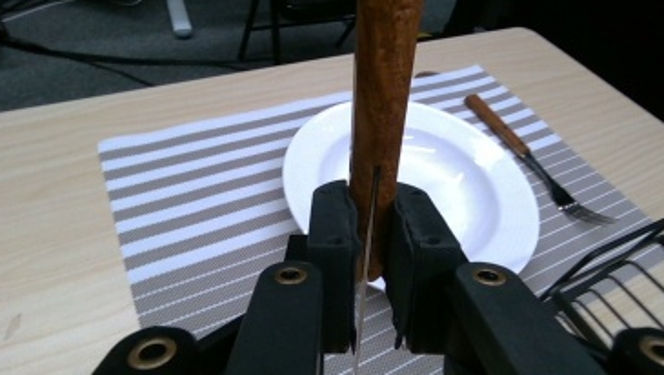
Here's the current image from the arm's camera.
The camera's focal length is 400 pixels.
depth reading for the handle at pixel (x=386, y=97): 7.9 centimetres.
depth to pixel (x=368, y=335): 26.7 centimetres.
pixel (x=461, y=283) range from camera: 7.0 centimetres.
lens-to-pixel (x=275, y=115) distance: 40.5 centimetres.
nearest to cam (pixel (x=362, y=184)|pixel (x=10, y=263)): Pixel (x=362, y=184).
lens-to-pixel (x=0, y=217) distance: 29.0 centimetres.
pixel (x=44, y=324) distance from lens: 24.6 centimetres.
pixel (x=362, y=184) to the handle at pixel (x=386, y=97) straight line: 2.2 centimetres.
